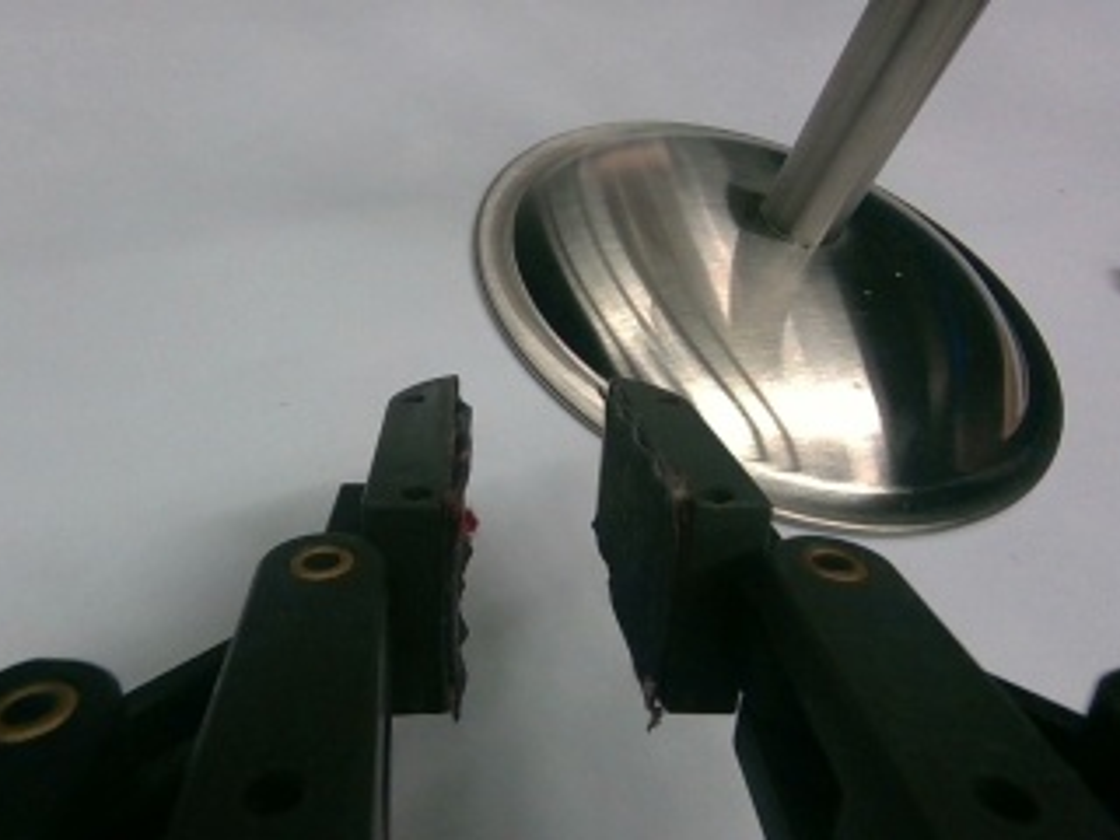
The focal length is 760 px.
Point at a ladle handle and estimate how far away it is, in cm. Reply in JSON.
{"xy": [887, 57], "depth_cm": 14.5}
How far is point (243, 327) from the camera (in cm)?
15.9
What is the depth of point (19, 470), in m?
0.130
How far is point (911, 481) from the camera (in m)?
0.155
